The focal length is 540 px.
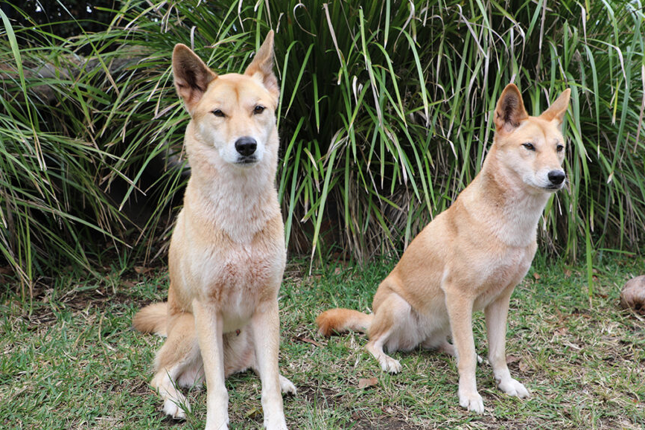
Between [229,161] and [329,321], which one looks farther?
[329,321]

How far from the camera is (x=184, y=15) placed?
14.3 feet

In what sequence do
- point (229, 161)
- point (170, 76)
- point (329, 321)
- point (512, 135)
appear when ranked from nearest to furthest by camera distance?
point (229, 161) < point (512, 135) < point (329, 321) < point (170, 76)

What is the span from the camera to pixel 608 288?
392 cm

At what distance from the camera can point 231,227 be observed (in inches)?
94.2

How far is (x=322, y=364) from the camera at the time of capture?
10.0 ft

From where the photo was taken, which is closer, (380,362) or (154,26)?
(380,362)

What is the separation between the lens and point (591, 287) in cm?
337

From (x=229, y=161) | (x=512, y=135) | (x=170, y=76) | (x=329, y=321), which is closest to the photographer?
(x=229, y=161)

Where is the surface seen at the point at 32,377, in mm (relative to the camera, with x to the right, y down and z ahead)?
(-1520, 854, 2898)

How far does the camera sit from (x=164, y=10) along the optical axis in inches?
181

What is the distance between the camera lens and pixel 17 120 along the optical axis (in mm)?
3963

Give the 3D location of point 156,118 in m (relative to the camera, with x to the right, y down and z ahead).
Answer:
(-1.22, -0.71, 4.08)

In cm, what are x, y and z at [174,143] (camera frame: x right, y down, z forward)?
(-114, -55, 424)

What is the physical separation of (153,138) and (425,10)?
2123mm

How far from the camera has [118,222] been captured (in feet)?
14.8

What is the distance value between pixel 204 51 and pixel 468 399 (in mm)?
3081

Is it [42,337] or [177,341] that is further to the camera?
[42,337]

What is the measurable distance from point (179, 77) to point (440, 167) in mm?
2305

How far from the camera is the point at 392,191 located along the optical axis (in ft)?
12.3

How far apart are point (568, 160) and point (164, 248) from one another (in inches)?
125

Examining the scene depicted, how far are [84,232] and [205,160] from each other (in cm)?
244

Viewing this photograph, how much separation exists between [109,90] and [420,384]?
10.6 feet
